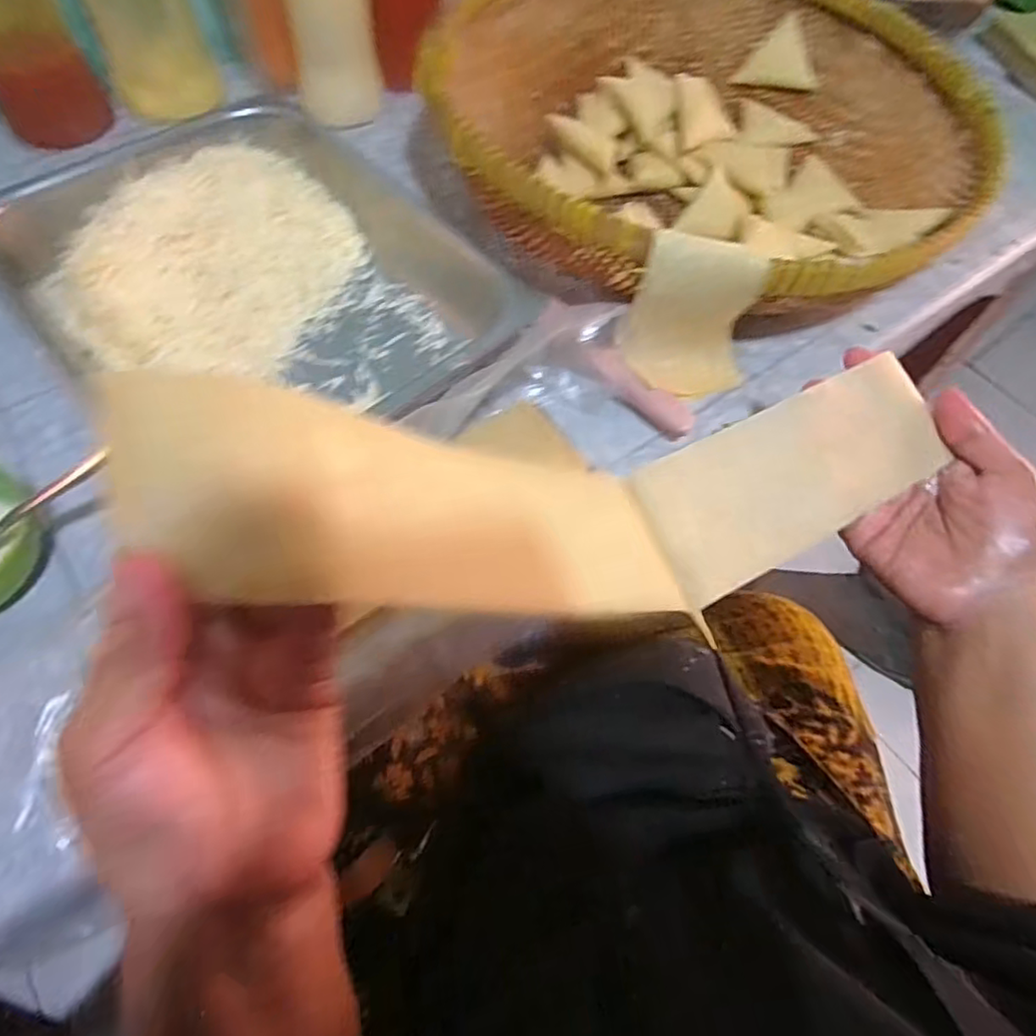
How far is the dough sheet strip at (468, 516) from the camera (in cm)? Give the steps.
Endpoints: (108, 488), (951, 460)
Real span ~ 34.1 cm
Apparent span = sqrt((951 - 108)**2 + (488 - 460)**2) = 843 px
Focal length ~ 640 px
Depth = focal length * real span / apparent span = 640 * 34.1 / 843 = 25.9 cm
